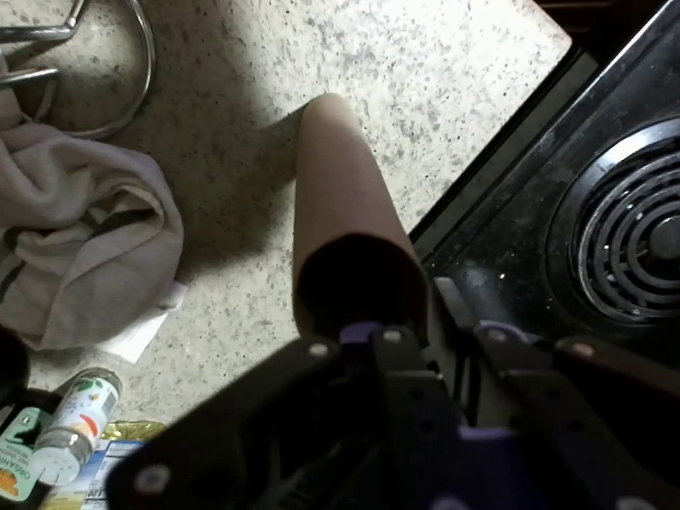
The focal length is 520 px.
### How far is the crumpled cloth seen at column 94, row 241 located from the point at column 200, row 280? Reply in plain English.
The crumpled cloth seen at column 94, row 241 and the point at column 200, row 280 sit about 10.1 centimetres from each other.

